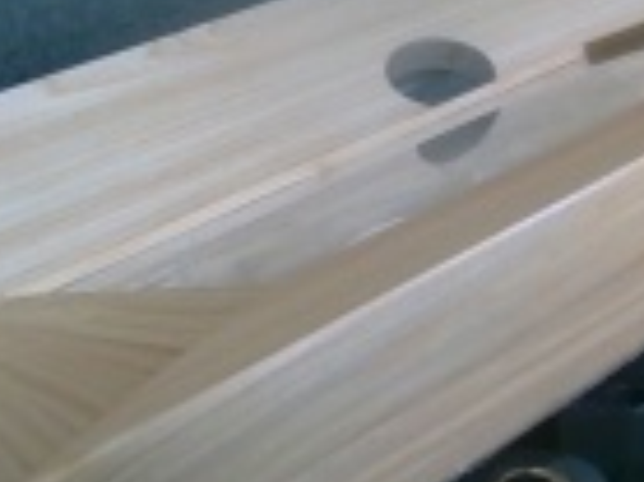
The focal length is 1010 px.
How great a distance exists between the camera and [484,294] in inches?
2.92

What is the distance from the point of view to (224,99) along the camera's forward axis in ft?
1.467

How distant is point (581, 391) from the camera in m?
0.079

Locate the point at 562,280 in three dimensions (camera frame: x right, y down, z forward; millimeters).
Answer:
(19, 3, 77)

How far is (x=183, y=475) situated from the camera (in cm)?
6.8

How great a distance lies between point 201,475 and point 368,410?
0.012 meters

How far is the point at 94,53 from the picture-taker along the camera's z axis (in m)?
1.580

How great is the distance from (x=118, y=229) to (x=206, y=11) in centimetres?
130.9

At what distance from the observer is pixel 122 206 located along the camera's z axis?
40.6 cm

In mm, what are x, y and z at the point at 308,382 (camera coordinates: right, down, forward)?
(-1, 10, 70)

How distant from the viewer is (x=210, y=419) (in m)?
0.068

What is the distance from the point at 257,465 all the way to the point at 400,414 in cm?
1.1

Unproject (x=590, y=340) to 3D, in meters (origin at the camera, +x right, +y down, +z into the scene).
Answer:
(0.021, 0.008, 0.078)

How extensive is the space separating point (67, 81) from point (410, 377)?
0.406 m

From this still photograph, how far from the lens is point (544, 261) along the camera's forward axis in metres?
0.076

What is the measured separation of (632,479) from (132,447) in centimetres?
3.8

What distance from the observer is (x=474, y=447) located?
0.075 meters
